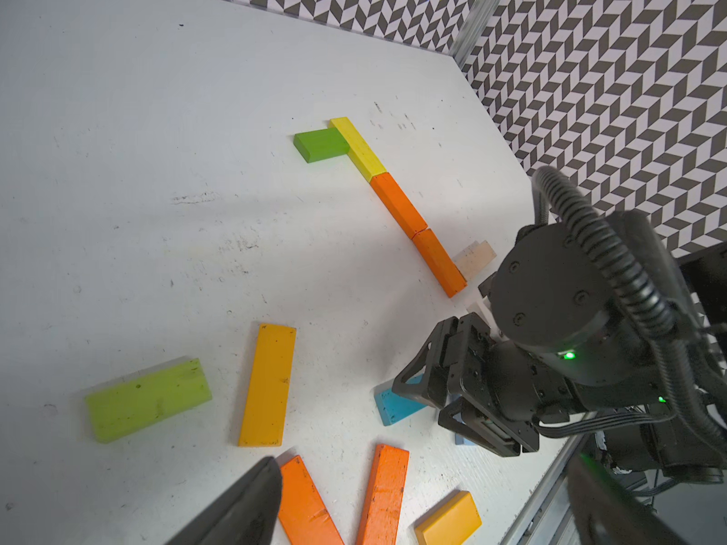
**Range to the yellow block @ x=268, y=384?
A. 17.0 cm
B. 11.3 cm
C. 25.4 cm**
C. 25.4 cm

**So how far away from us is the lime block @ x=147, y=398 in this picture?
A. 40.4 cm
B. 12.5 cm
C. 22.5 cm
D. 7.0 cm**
C. 22.5 cm

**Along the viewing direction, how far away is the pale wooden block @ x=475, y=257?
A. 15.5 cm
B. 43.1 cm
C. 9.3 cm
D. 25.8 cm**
B. 43.1 cm

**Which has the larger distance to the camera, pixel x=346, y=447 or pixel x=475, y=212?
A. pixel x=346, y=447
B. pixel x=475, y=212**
B. pixel x=475, y=212

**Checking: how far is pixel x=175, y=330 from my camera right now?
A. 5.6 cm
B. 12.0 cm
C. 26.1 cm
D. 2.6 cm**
C. 26.1 cm

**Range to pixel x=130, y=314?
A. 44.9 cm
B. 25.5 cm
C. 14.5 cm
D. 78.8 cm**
B. 25.5 cm

